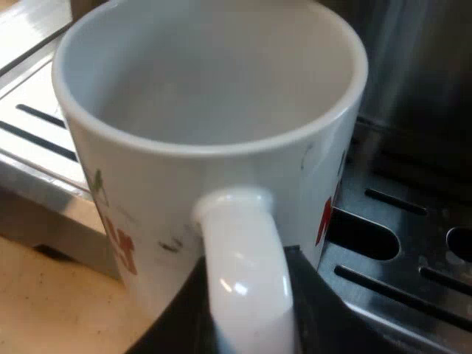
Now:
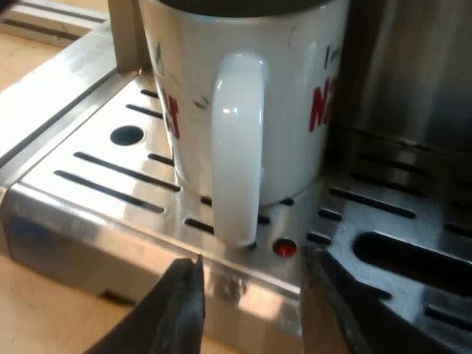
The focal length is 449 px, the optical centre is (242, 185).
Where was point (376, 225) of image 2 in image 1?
hidden
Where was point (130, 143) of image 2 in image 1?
hidden
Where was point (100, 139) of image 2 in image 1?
[47, 92]
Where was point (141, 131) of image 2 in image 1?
hidden
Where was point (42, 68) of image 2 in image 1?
out of view
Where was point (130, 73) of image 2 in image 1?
hidden
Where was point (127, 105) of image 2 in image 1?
hidden
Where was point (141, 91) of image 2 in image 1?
hidden
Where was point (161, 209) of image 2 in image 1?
hidden
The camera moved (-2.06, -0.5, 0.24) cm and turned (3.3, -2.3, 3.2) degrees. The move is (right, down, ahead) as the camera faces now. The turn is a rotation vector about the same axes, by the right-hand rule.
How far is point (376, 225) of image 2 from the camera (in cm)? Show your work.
Match in image 1: hidden, so can't triangulate
Depth ≈ 22.4 cm
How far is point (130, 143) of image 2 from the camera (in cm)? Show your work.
Match in image 1: hidden, so can't triangulate
Depth ≈ 26.2 cm
